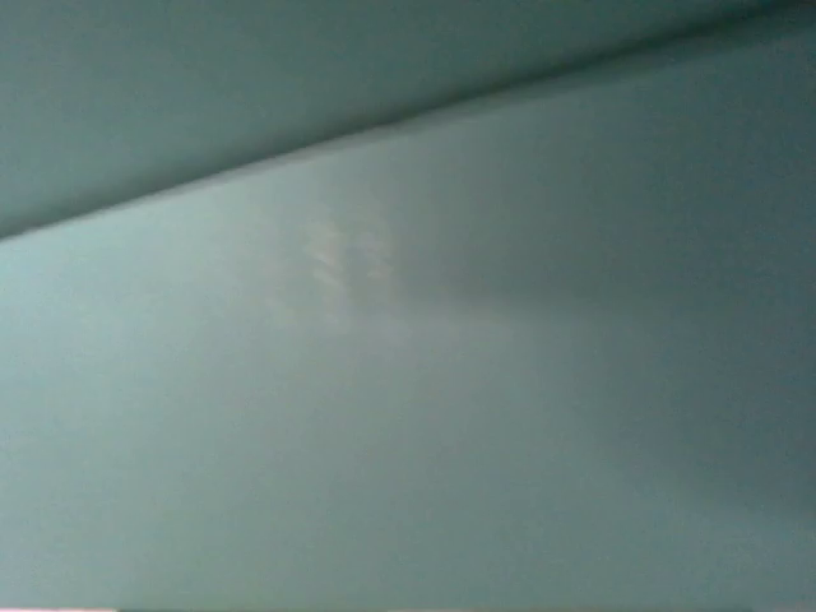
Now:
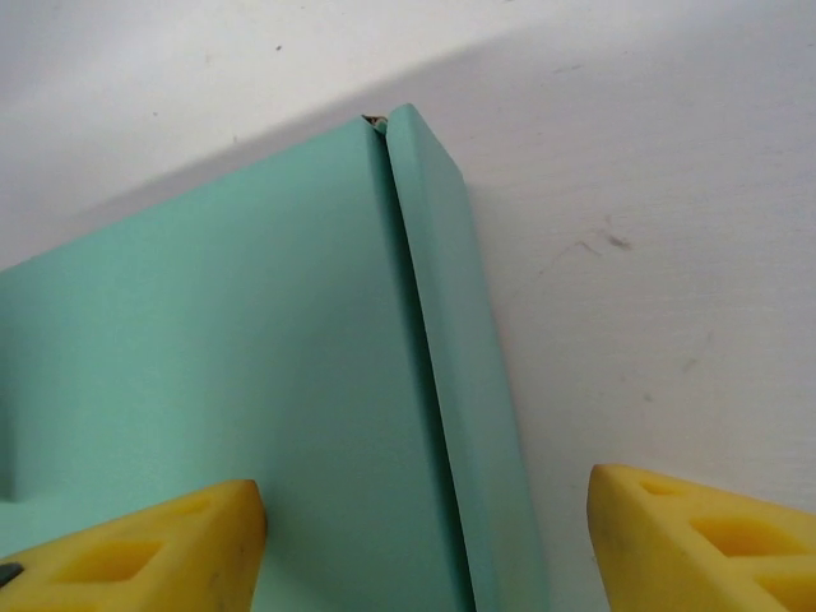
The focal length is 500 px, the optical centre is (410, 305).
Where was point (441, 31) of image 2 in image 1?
out of view
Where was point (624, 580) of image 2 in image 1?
on the gripper
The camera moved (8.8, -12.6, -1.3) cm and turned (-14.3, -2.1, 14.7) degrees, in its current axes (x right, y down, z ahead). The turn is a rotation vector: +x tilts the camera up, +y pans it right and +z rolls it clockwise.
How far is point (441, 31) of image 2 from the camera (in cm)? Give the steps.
In image 1: out of view, so can't triangulate
Depth by eye ~ 12.7 cm
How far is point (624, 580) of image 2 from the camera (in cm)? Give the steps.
In image 1: it moves with the camera, so can't triangulate
Depth by eye ~ 7.9 cm
